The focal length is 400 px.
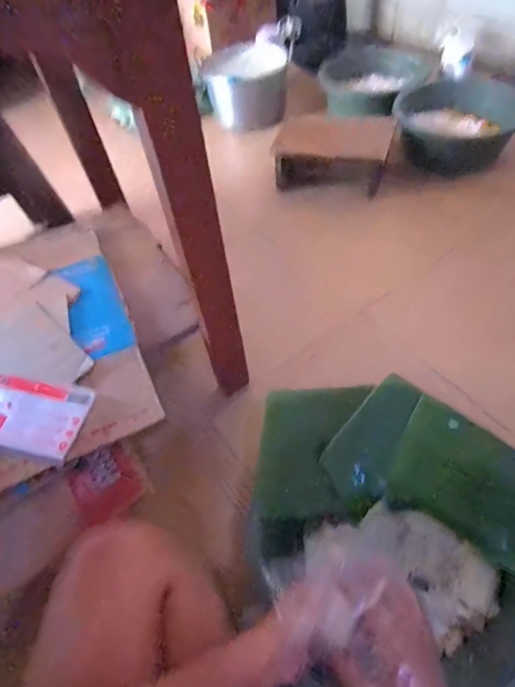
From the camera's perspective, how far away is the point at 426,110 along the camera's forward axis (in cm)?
117.6

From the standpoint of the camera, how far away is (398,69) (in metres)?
1.361

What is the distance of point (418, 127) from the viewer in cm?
120.6

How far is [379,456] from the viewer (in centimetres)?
58.3

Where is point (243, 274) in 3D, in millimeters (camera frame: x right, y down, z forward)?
(-33, -164, 953)

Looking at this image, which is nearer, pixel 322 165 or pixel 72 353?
pixel 72 353

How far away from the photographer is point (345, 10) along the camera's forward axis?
5.403ft

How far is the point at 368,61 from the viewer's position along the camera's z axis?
1.373 m

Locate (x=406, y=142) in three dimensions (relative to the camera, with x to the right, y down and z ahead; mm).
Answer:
(458, -618, 1238)

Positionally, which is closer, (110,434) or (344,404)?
(110,434)

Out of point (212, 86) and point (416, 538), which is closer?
point (416, 538)

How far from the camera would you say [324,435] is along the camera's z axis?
57.6 cm

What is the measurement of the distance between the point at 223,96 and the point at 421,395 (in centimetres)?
130.1

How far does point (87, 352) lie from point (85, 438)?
0.463 ft

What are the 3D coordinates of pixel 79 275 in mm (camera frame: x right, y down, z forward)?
(-313, -119, 706)

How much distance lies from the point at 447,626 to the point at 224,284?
1.802ft

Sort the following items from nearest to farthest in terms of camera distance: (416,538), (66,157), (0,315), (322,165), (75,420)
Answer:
(75,420), (416,538), (0,315), (322,165), (66,157)

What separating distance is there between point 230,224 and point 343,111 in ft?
2.375

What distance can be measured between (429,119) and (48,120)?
1.102 metres

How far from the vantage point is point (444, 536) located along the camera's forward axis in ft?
1.804

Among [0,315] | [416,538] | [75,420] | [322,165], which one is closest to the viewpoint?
[75,420]

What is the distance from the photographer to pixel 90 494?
0.528 metres
